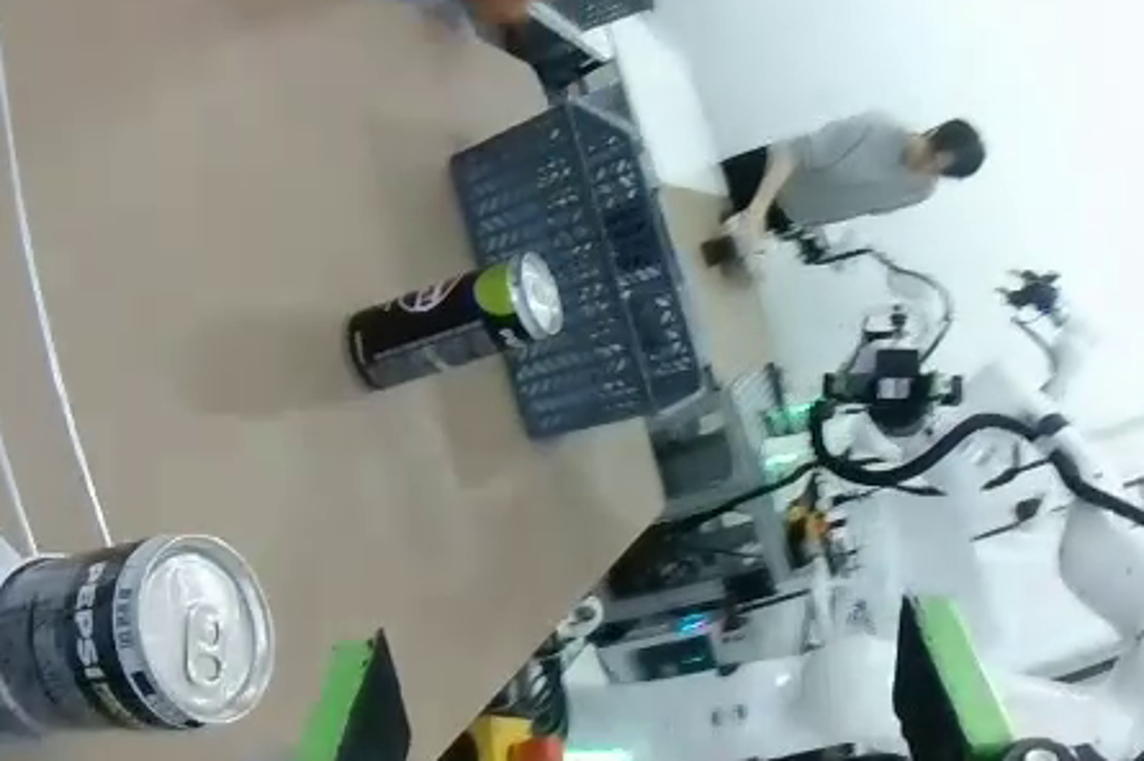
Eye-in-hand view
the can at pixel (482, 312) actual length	14.6 cm.
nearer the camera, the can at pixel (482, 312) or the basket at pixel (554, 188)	The can.
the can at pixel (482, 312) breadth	5.1 cm.
